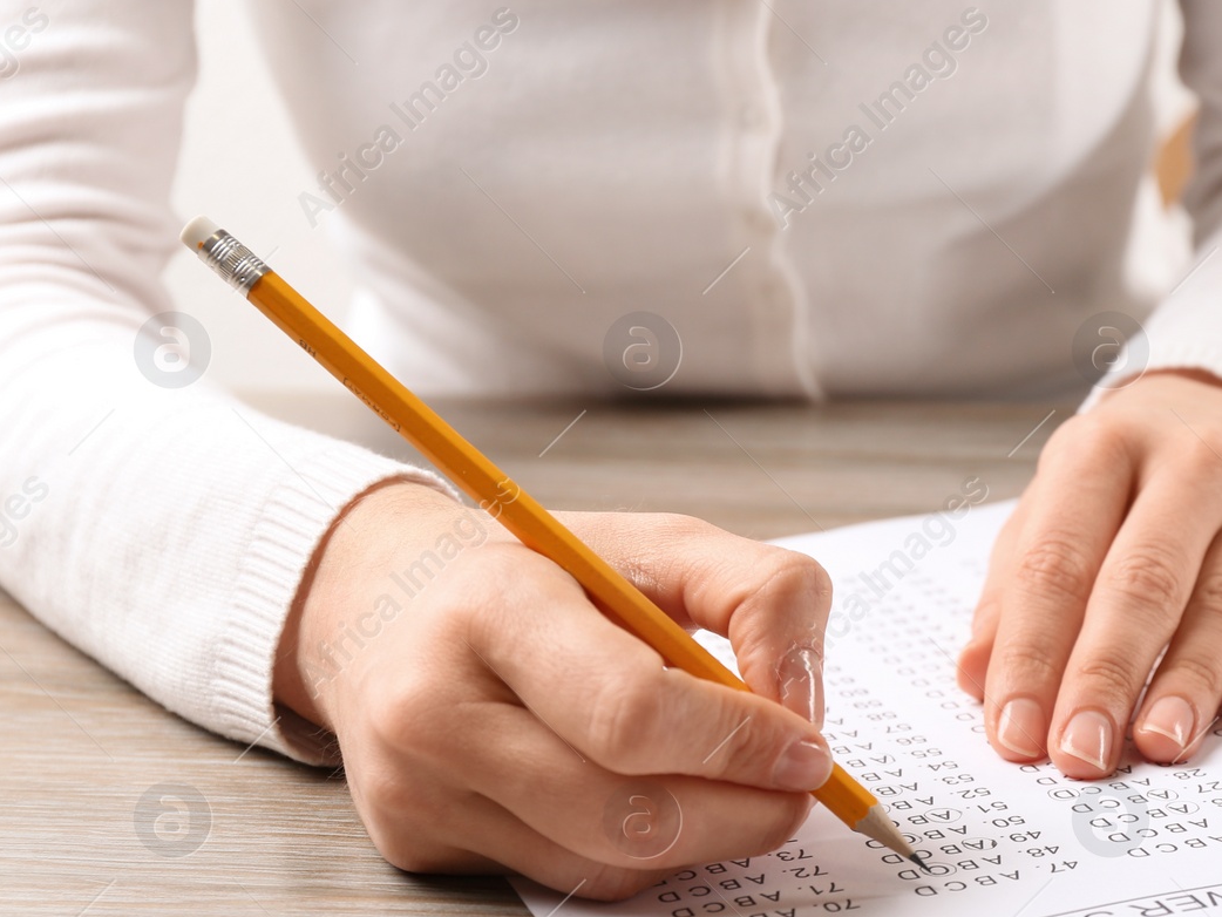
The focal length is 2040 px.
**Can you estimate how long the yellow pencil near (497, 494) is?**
About 18.0 centimeters

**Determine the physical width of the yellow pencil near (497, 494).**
About 0.7 centimeters

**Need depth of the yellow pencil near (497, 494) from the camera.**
About 38.3 centimeters

